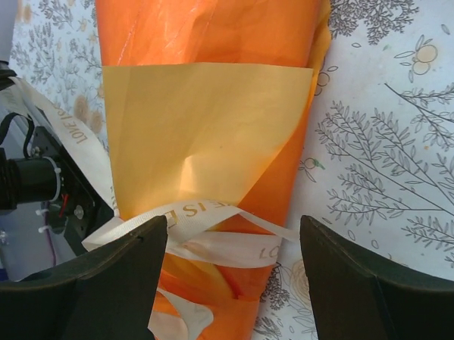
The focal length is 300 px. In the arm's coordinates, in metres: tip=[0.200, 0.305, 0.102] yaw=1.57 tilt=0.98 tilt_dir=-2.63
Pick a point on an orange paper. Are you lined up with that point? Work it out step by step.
Orange paper: at (156, 32)
Going straight down, the gripper lands at: (267, 214)
Gap right in the image ≈ -0.038 m
Gap up in the image ≈ 0.097 m
Image right, in the arm's axes = (cos(yaw), sin(yaw)) = (cos(1.57), sin(1.57)) = (0.001, 1.000)
Image up, in the arm's axes = (-sin(yaw), cos(yaw)) = (-1.000, 0.001)
Move = gap right × image right + gap up × image up = -0.038 × (0.001, 1.000) + 0.097 × (-1.000, 0.001) = (-0.097, -0.038) m
New position = tip + move = (0.200, 0.305) + (-0.097, -0.038) = (0.103, 0.267) m
Length of the move = √((-0.097)² + (-0.038)²) = 0.104 m
Lined up (within 0.02 m)? 0.104 ≥ 0.02, so no
